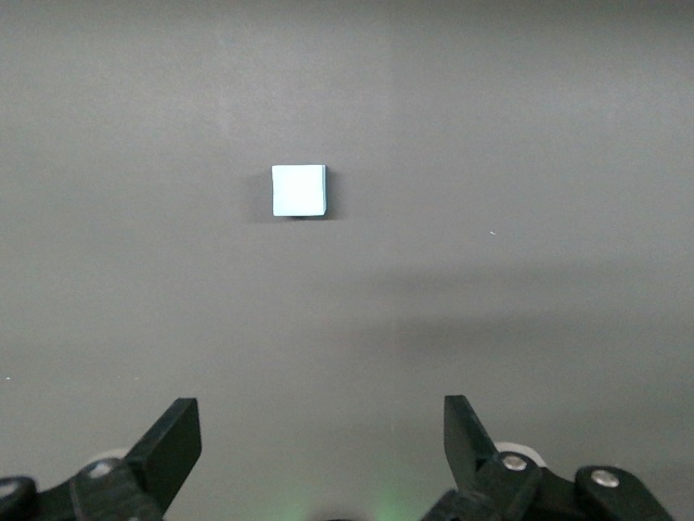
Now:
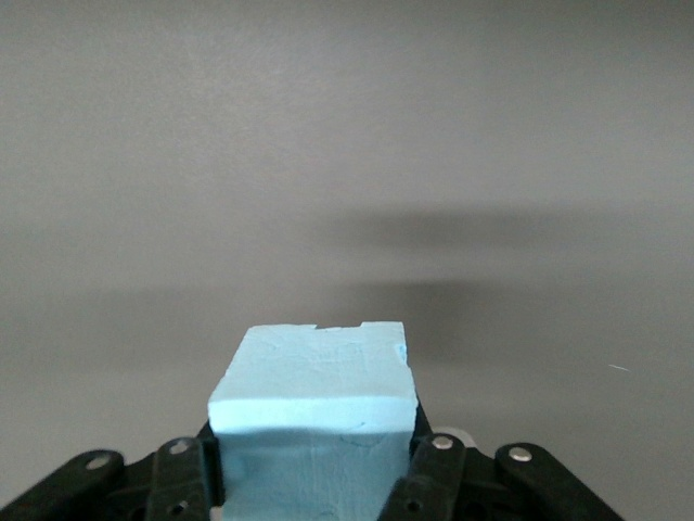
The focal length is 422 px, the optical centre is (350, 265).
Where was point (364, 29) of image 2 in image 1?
[324, 27]
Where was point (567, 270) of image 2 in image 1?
[457, 169]
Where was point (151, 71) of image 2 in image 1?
[200, 54]
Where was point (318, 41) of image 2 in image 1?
[298, 34]
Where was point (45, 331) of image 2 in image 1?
[129, 223]
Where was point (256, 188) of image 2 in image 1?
[263, 123]
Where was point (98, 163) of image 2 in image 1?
[167, 111]
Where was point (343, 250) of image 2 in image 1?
[318, 160]
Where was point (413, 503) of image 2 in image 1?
on the gripper
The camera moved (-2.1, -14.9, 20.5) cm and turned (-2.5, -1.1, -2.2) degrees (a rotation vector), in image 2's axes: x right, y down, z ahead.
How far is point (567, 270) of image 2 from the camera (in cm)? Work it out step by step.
In image 1: (457, 169)
Lens distortion: small
Without the rotation = (457, 169) rotated by (2.5, 1.1, 2.2) degrees = (471, 153)
Parallax in y = 153 − 270 = -117 px
Pixels from centre = 153 − 265 = -112 px
Depth = (focal length × move down − pixels from centre × move ahead) / parallax = (422 × (-14.9) − (-112) × 20.5) / (-117) = (-6287.8 − (-2296)) / (-117) = -3991.8 / (-117) = 34.1 cm
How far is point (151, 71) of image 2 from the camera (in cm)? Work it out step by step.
In image 1: (200, 54)
Lens distortion: small
Without the rotation = (200, 54) rotated by (2.5, 1.1, 2.2) degrees = (214, 26)
Parallax in x = 214 − 151 = 63 px
Pixels from centre = 214 − 350 = -136 px
Depth = (focal length × move right − pixels from centre × move ahead) / parallax = (422 × (-2.1) − (-136) × 20.5) / 63 = (-886.2 − (-2788)) / 63 = 1901.8 / 63 = 30.2 cm
